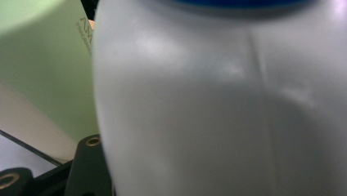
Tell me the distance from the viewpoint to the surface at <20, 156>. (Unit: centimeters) Approx. 21.7 cm
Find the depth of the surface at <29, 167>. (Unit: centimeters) Approx. 21.0 cm
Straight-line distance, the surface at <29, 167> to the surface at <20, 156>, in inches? Approx. 0.8 in
